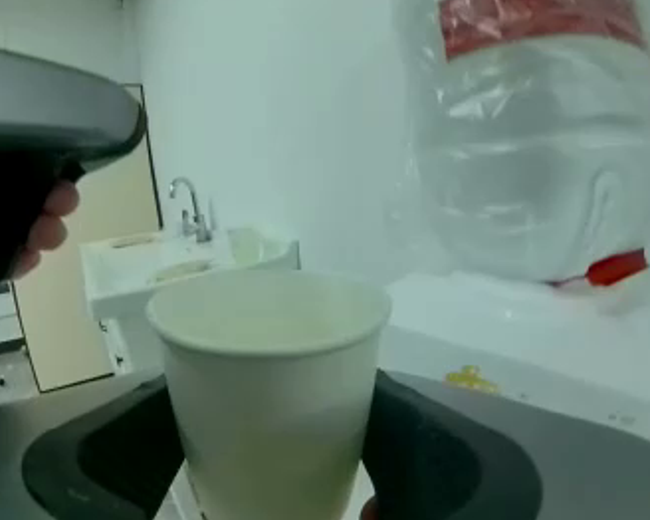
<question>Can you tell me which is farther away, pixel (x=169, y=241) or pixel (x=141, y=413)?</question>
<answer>pixel (x=169, y=241)</answer>
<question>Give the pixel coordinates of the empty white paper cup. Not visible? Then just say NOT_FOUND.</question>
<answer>(x=268, y=399)</answer>
